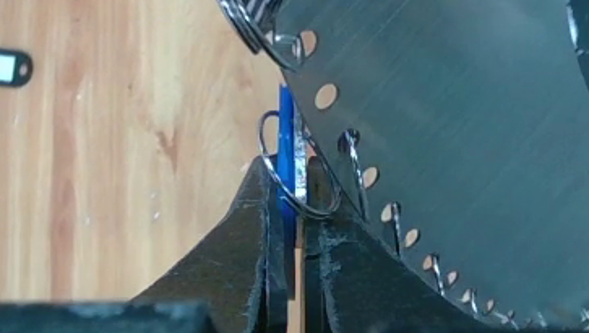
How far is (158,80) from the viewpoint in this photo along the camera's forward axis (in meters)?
0.38

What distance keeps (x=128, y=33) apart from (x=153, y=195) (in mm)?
92

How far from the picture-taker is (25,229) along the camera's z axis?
1.283 feet

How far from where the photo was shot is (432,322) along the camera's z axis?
7.7 cm

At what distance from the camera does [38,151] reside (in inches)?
15.52

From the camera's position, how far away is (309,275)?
0.303 feet

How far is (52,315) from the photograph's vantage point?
0.118ft

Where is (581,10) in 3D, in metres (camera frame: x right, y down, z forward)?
(0.138, -0.075, 0.330)

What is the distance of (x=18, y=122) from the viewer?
39.9cm

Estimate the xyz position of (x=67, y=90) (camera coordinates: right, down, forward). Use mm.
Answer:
(-128, -43, 394)

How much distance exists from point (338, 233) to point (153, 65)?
11.72 inches

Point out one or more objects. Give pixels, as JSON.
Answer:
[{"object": "keyring", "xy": [257, 4]}, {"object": "blue-tagged key", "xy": [284, 121]}]

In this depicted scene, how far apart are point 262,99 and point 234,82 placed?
0.02 m

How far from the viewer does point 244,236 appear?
0.10 meters
